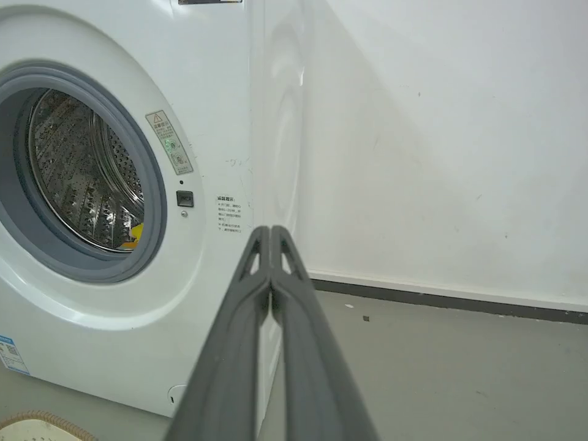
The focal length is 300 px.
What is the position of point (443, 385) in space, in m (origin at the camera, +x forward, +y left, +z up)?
(0.707, -0.334, -0.372)

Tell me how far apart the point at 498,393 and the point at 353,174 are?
604mm

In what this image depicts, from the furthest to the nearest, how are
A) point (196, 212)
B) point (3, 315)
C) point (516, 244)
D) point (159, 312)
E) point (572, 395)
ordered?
point (516, 244), point (572, 395), point (3, 315), point (159, 312), point (196, 212)

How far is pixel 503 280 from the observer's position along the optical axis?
0.897m

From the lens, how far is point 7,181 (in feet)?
1.515

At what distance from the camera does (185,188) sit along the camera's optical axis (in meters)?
0.382

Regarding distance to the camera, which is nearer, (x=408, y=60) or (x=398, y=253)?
(x=408, y=60)

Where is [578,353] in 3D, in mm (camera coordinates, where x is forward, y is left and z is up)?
(806, -725, -339)

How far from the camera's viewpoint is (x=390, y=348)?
2.619ft

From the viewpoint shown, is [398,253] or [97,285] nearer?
[97,285]

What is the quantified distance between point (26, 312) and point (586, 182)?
127.1cm

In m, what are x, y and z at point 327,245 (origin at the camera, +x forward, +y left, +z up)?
(0.937, -0.101, -0.076)

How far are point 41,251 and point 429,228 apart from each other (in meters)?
0.898

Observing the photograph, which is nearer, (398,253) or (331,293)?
(398,253)

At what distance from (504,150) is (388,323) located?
0.533 metres

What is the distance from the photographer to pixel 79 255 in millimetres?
516

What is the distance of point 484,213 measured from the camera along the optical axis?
0.836 meters

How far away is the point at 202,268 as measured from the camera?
15.86 inches

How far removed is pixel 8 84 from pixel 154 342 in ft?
1.425

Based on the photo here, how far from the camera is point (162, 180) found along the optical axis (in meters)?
0.388

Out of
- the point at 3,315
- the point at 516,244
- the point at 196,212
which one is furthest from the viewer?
the point at 516,244

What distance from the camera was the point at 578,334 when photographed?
867 millimetres

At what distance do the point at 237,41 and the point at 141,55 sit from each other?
11.1 cm
